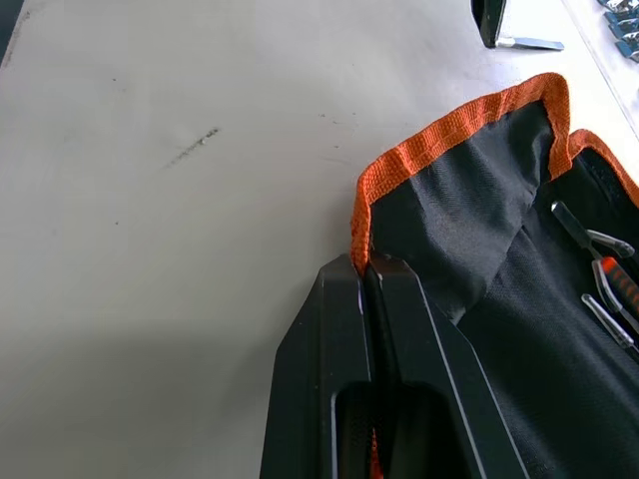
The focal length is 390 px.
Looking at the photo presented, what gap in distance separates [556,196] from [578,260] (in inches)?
1.16

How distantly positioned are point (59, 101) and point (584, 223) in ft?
0.656

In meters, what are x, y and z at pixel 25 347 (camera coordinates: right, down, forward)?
(-0.054, 0.021, 0.071)

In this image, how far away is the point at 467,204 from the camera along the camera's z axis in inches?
4.88

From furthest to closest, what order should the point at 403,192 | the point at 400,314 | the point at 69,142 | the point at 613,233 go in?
the point at 613,233 → the point at 403,192 → the point at 69,142 → the point at 400,314

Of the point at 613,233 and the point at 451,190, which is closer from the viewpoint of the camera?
the point at 451,190

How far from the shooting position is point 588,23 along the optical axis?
1.212 ft

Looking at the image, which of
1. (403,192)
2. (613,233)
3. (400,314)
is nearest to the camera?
(400,314)

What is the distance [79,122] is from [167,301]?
0.047 meters

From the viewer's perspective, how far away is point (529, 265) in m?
0.140

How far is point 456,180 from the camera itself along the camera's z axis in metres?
0.125

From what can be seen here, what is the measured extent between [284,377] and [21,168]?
0.230 feet

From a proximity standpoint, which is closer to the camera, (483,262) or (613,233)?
(483,262)

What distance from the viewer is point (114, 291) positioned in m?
0.081

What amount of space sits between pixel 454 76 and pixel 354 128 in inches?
3.13

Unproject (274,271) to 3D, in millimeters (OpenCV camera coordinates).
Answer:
(-11, 9, 97)

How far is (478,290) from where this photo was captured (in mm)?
113

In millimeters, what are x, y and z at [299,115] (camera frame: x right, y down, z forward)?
(-6, -37, 121)

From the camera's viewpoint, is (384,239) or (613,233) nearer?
(384,239)

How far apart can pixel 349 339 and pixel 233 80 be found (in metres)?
0.088

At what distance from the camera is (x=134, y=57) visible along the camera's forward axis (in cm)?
10.3

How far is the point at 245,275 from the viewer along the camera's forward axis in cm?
9.4

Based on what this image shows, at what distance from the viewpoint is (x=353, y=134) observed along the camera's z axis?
0.123 meters
